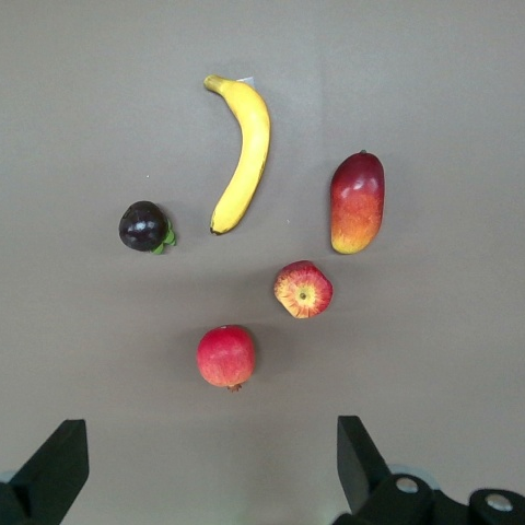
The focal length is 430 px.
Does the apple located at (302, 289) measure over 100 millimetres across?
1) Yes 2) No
2) No

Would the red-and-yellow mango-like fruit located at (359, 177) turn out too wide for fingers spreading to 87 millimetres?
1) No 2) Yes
1) No

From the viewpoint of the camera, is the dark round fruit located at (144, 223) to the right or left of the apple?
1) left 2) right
1) left

